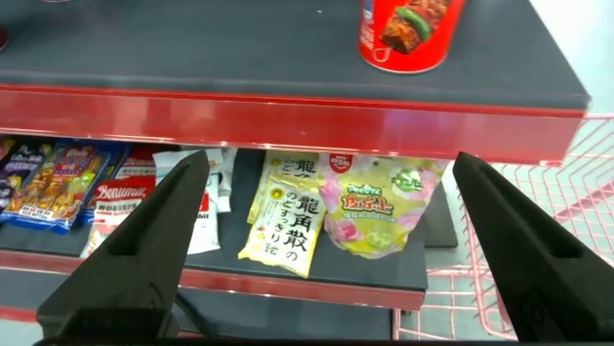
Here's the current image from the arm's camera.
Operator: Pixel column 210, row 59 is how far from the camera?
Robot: about 25.0 cm
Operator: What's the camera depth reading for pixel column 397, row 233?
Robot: about 52.2 cm
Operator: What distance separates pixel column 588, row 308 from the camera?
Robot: about 6.7 cm
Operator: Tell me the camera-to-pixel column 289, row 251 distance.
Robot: about 57.5 cm
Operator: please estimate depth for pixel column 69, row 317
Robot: about 6.3 cm
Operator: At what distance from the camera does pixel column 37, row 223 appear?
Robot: about 62.8 cm
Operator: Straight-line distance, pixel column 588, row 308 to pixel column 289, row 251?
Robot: about 52.8 cm
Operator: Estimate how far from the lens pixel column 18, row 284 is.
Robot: about 99.3 cm
